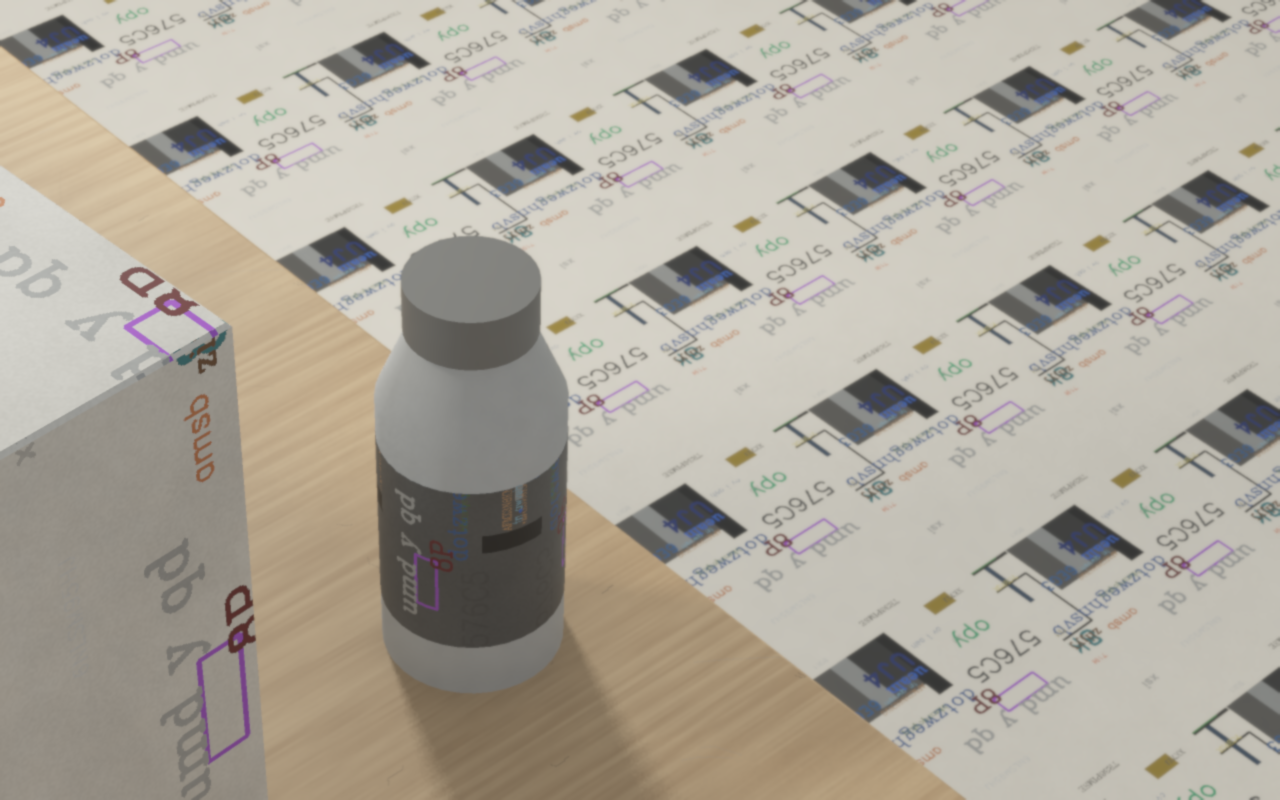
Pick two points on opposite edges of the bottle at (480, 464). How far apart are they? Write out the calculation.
Physical size ~ 4.2 cm
Endpoints: (376, 464), (567, 464)
Apparent size = 567 - 376 = 191 px
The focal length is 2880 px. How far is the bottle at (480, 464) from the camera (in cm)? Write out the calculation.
Distance from the camera = focal length * physical size / apparent size = 2880 * 4.2 / 191 = 63.3 cm
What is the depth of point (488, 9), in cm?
199.0
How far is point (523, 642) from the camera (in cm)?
66.0
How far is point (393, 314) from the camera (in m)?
1.73
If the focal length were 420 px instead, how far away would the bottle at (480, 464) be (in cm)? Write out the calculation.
Distance from the camera = focal length * physical size / apparent size = 420 * 4.2 / 191 = 9.2 cm
